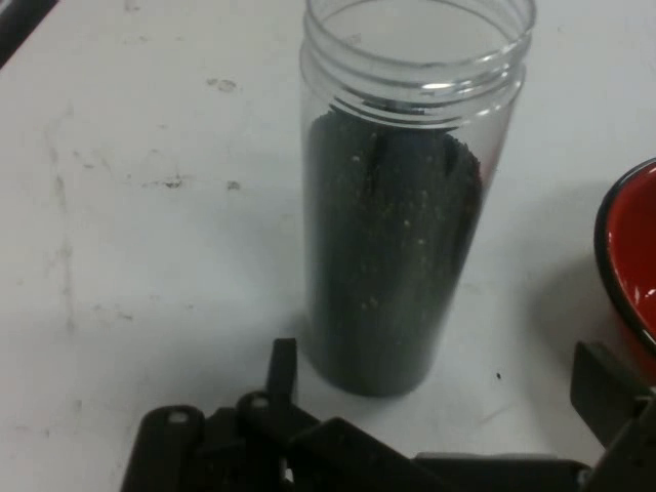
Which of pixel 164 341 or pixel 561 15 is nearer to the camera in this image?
pixel 164 341

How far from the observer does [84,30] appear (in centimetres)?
45.7

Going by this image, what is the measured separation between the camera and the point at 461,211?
0.663ft

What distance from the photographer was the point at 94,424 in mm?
274

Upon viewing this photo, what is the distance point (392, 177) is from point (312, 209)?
0.136 feet

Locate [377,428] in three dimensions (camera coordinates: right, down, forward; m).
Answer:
(0.022, 0.081, 0.275)

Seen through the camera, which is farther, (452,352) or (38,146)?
(38,146)

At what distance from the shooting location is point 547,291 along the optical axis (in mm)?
323

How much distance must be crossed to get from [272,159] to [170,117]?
76mm

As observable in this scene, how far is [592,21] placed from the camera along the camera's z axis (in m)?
0.479

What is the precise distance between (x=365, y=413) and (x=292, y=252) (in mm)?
98

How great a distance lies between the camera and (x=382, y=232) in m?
0.196

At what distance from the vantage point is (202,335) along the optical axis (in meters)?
0.303

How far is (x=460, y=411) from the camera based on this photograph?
28.1 centimetres

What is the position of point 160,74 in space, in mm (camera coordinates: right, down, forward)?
(-115, -117, 428)

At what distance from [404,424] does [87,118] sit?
0.275 m

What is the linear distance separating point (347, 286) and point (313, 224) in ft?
0.084

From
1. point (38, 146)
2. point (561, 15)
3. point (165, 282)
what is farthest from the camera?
point (561, 15)

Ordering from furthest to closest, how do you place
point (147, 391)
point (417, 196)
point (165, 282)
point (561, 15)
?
point (561, 15) > point (165, 282) > point (147, 391) > point (417, 196)

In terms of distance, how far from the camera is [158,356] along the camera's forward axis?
0.295 meters

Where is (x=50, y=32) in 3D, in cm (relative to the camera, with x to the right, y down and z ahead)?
(-20.2, -15.5, 45.5)

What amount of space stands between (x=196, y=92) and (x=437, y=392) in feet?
0.838
